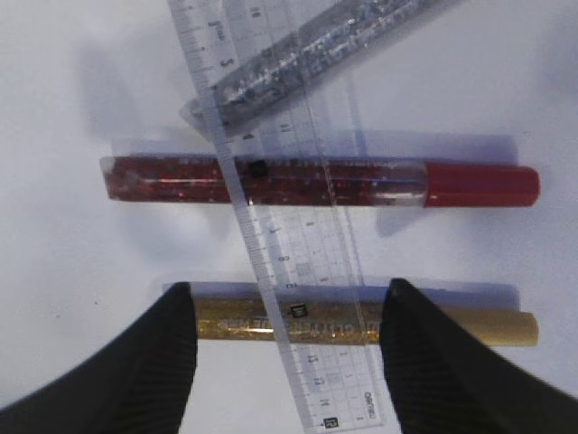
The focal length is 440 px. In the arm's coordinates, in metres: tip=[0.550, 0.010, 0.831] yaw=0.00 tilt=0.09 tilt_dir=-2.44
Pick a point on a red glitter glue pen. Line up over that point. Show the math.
Red glitter glue pen: at (316, 181)
Where the gripper would land: (290, 240)
Error right in the picture ≈ 0.008 m
Error up in the picture ≈ 0.023 m
Picture right, in the arm's axes = (cos(yaw), sin(yaw)) = (cos(0.00), sin(0.00)) = (1.000, 0.000)
Picture up, in the arm's axes = (-sin(yaw), cos(yaw)) = (0.000, 1.000)
Move = error right · picture right + error up · picture up = 0.008 · (1.000, 0.000) + 0.023 · (0.000, 1.000) = (0.008, 0.023) m
Goal = tip + move = (0.550, 0.010) + (0.008, 0.023) = (0.558, 0.033) m
Length of the move = √(0.008² + 0.023²) = 0.024 m
Lined up to begin with (within 0.02 m)? 0.024 ≥ 0.02, so no
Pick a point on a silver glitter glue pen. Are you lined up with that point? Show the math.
Silver glitter glue pen: at (316, 50)
Where the gripper would land: (290, 240)
Error right in the picture ≈ 0.006 m
Error up in the picture ≈ 0.059 m
Picture right, in the arm's axes = (cos(yaw), sin(yaw)) = (cos(0.00), sin(0.00)) = (1.000, 0.000)
Picture up, in the arm's axes = (-sin(yaw), cos(yaw)) = (0.000, 1.000)
Move = error right · picture right + error up · picture up = 0.006 · (1.000, 0.000) + 0.059 · (0.000, 1.000) = (0.006, 0.059) m
Goal = tip + move = (0.550, 0.010) + (0.006, 0.059) = (0.556, 0.069) m
Length of the move = √(0.006² + 0.059²) = 0.059 m
Lined up (within 0.02 m)? 0.059 ≥ 0.02, so no
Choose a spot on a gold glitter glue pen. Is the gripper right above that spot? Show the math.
Gold glitter glue pen: at (361, 324)
Where the gripper would land: (290, 240)
Error right in the picture ≈ 0.025 m
Error up in the picture ≈ -0.030 m
Picture right, in the arm's axes = (cos(yaw), sin(yaw)) = (cos(0.00), sin(0.00)) = (1.000, 0.000)
Picture up, in the arm's axes = (-sin(yaw), cos(yaw)) = (0.000, 1.000)
Move = error right · picture right + error up · picture up = 0.025 · (1.000, 0.000) + (-0.030) · (0.000, 1.000) = (0.025, -0.030) m
Goal = tip + move = (0.550, 0.010) + (0.025, -0.030) = (0.575, -0.020) m
Length of the move = √(0.025² + (-0.030)²) = 0.039 m
Lined up (within 0.02 m)? 0.039 ≥ 0.02, so no
